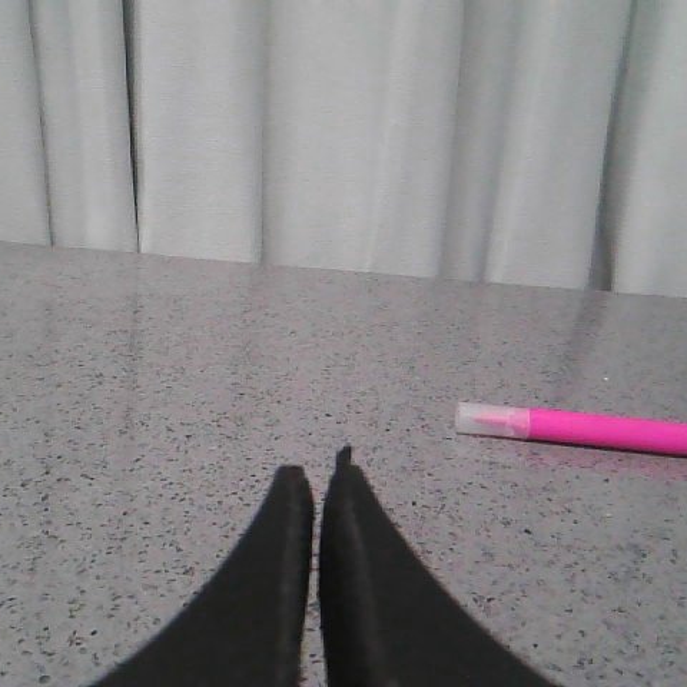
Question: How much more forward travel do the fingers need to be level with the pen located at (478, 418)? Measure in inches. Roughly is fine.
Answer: 8 inches.

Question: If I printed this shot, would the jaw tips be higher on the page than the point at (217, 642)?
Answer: Yes.

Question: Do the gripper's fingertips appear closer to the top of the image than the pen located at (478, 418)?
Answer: No.

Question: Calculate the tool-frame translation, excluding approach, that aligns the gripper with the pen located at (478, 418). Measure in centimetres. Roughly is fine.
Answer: Right: 8 centimetres, down: 10 centimetres.

